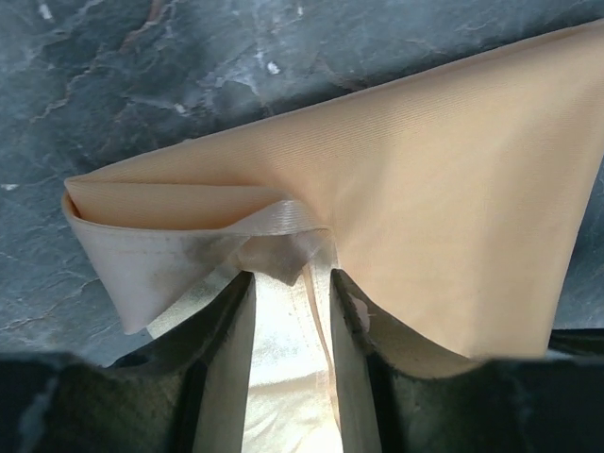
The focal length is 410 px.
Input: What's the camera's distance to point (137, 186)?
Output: 11.2cm
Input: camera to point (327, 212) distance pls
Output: 14.1cm
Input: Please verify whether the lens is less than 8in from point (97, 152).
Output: Yep
